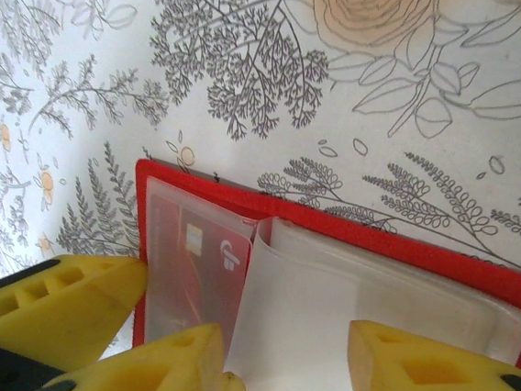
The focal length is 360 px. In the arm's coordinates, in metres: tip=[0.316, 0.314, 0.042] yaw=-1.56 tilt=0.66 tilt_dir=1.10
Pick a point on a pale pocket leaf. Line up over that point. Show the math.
Pale pocket leaf: at (297, 295)
Where the gripper would land: (331, 303)
Gap right in the image ~ -0.012 m
Gap up in the image ~ 0.000 m
Image right, in the arm's axes = (cos(yaw), sin(yaw)) = (cos(-1.56), sin(-1.56)) = (0.011, -1.000)
Image up, in the arm's axes = (-sin(yaw), cos(yaw)) = (1.000, 0.011)
Move = gap right * image right + gap up * image up = -0.012 * (0.011, -1.000) + 0.000 * (1.000, 0.011) = (0.000, 0.012) m
Target = tip + move = (0.316, 0.314) + (0.000, 0.012) = (0.316, 0.326) m
Length of the move = sqrt(0.000**2 + 0.012**2) = 0.012 m
Already lined up (within 0.02 m)? 0.012 < 0.02, so yes
